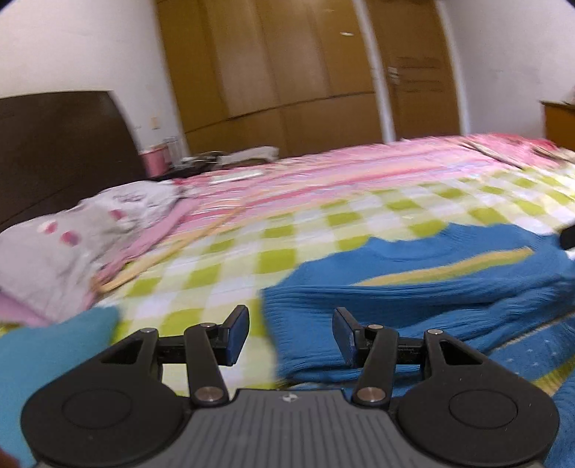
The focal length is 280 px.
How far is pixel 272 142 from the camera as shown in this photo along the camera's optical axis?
214.3 centimetres

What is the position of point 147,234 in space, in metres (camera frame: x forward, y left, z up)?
(0.597, 0.329, 0.003)

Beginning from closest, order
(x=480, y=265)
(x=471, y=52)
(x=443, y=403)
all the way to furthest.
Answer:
(x=443, y=403), (x=480, y=265), (x=471, y=52)

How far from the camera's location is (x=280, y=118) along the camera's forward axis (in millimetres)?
2066

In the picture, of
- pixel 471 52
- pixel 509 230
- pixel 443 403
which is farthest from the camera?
pixel 471 52

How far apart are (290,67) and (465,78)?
2023 mm

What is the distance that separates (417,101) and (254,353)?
9.977 feet

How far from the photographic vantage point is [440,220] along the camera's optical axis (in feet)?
1.22

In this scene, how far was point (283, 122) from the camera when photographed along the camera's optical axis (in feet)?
6.83

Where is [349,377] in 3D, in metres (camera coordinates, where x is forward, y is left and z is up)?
(0.168, -0.043, -0.097)

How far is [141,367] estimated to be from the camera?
0.214 feet

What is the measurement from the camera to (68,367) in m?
0.19

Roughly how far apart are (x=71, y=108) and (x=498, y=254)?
136.7 cm

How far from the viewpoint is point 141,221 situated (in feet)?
1.99

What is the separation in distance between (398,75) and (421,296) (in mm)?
2926

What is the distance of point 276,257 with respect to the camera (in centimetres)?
37.6

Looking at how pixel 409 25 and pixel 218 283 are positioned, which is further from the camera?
pixel 409 25

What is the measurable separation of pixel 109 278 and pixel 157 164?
108.6cm

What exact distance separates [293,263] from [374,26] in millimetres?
2930

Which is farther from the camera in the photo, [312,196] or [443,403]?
[312,196]

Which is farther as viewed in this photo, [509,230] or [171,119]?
[171,119]

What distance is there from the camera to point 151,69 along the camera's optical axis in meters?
1.64

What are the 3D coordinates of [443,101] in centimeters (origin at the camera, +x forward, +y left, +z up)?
(244.9, -170.4, 147.7)
